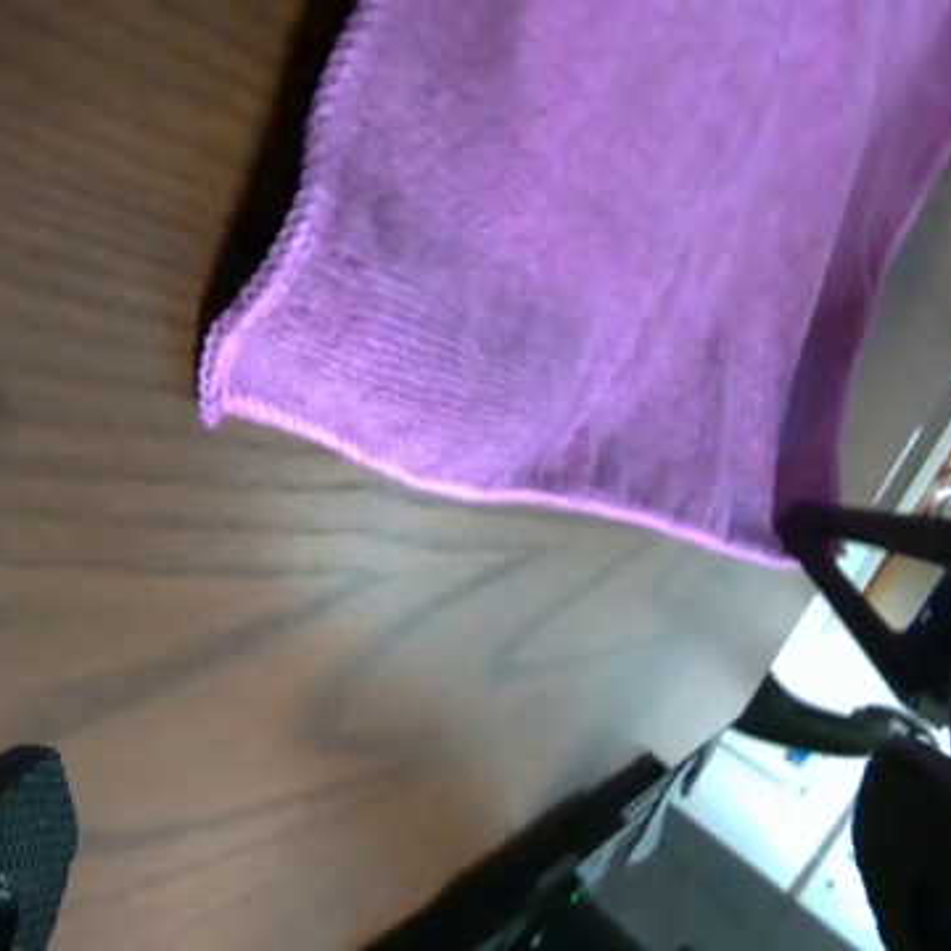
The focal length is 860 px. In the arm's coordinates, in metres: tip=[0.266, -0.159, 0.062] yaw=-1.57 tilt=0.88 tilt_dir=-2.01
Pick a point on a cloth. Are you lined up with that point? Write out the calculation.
Cloth: pixel (550, 313)
Going straight down, the gripper lands at: (83, 462)
Error right in the image ≈ 0.111 m
Error up in the image ≈ -0.025 m (measured in the arm's xy plane; from this camera angle, the point appears above the landing spot)
Image right, in the arm's axes = (cos(yaw), sin(yaw)) = (cos(-1.57), sin(-1.57)) = (0.001, -1.000)
Image up, in the arm's axes = (-sin(yaw), cos(yaw)) = (1.000, 0.001)
Move = error right × image right + error up × image up = 0.111 × (0.001, -1.000) + (-0.025) × (1.000, 0.001) = (-0.025, -0.111) m
New position = tip + move = (0.266, -0.159) + (-0.025, -0.111) = (0.241, -0.270) m
Distance to move = √((-0.025)² + (-0.111)²) = 0.114 m
Lined up (within 0.02 m)? 0.114 ≥ 0.02, so no
